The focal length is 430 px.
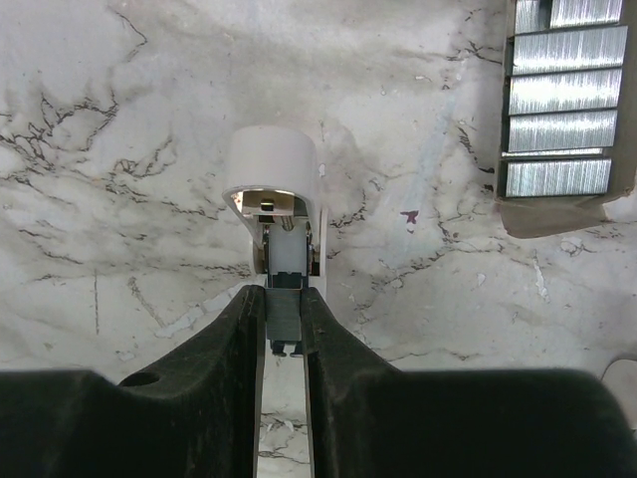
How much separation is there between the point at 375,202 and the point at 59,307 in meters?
0.148

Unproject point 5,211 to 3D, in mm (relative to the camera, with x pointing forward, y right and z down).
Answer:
(176, -133, -12)

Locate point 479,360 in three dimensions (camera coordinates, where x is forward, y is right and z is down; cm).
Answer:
(18.6, 6.8, 5.2)

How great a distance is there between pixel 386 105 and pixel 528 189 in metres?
0.058

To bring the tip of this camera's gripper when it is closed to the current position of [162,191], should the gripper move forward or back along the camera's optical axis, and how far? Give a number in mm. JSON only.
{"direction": "forward", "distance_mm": 21}

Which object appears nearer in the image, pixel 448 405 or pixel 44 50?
pixel 448 405

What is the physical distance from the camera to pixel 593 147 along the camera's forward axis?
15.1 centimetres

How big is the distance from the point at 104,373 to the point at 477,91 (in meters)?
0.200

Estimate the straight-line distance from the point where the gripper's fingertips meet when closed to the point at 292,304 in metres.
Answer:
0.009

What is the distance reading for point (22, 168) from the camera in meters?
0.169

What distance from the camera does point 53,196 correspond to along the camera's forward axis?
0.172 m

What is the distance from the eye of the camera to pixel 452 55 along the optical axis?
15.0 cm

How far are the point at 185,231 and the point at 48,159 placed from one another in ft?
0.203

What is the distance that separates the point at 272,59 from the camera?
0.153 meters

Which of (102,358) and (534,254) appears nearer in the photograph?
(534,254)

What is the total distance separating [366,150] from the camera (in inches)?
6.35

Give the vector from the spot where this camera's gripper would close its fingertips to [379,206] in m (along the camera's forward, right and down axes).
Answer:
(0.019, 0.036, -0.032)

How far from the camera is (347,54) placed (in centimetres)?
15.1

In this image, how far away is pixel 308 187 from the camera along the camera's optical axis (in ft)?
0.331

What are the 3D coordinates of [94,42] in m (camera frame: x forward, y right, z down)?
(0.154, -0.082, -0.072)

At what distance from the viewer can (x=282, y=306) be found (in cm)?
15.6

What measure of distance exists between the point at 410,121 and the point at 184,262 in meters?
0.105

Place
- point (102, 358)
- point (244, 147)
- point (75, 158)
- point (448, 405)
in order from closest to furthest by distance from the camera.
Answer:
point (448, 405), point (244, 147), point (75, 158), point (102, 358)

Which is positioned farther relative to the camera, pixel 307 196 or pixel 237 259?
pixel 237 259

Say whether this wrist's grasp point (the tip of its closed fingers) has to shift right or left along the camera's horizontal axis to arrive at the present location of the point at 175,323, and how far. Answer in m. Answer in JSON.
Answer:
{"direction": "left", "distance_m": 0.051}

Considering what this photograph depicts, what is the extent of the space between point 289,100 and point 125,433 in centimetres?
13.6

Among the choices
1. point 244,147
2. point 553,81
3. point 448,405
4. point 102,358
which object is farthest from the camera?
point 102,358
